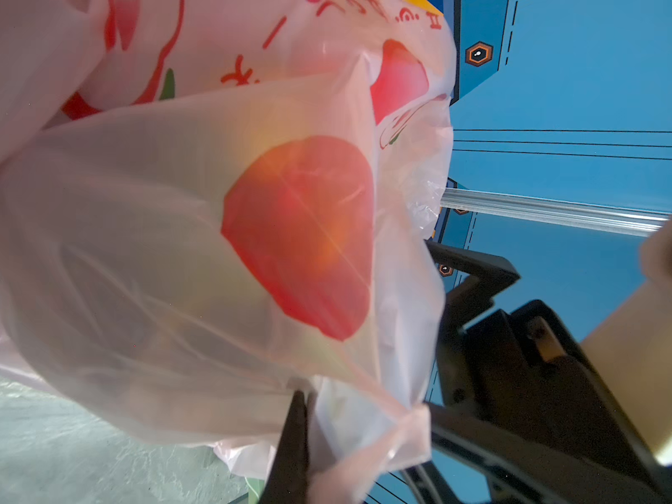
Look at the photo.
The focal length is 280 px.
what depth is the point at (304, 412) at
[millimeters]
78 mm
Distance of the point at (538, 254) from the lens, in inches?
31.7 in
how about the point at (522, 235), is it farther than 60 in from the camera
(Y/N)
N
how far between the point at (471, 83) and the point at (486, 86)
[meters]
0.027 m
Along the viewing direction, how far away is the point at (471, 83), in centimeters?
56.0 cm
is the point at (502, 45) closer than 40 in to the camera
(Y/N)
Y
